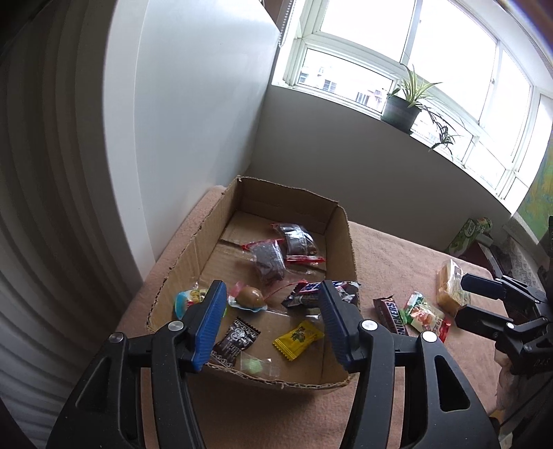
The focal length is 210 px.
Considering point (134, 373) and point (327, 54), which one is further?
point (327, 54)

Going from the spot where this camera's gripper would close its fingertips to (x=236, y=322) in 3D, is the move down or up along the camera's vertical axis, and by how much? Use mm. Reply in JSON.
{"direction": "down", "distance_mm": 54}

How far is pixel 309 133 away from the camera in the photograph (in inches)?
26.72

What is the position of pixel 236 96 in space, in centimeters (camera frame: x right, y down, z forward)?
(-7.3, -26.7, 36.3)

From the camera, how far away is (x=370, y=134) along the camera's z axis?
2.102 ft

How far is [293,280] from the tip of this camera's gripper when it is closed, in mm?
132

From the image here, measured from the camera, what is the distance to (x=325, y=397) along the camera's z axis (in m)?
0.154

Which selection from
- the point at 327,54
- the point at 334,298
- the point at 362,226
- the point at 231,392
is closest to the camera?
the point at 334,298

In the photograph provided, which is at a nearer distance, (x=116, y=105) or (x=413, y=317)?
(x=116, y=105)

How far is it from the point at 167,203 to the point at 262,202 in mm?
143

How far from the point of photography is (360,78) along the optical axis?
106.3cm

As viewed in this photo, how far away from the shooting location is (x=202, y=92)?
22.9 cm

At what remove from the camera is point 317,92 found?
1.153 metres

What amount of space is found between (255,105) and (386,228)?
741 mm

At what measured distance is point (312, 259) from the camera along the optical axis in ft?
0.868

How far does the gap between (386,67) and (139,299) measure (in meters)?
1.620

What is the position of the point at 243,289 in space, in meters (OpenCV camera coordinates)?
(-0.030, 0.061, 0.209)

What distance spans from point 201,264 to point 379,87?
5.049 feet

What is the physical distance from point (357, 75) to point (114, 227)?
1.533 metres

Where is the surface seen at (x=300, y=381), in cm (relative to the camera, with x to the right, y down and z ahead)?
(2.6, 14.3, 16.2)

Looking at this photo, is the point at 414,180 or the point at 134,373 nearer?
the point at 134,373

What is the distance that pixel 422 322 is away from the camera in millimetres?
233

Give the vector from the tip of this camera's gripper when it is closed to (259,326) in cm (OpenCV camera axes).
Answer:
(-1.4, 6.3, 6.8)

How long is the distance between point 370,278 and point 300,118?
58.2 cm

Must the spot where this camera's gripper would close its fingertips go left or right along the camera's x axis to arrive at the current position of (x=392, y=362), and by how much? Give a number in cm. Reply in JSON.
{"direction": "right", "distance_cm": 4.0}

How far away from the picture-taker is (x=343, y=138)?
670mm

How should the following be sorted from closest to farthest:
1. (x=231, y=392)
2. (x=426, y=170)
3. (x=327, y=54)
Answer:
(x=231, y=392) < (x=426, y=170) < (x=327, y=54)
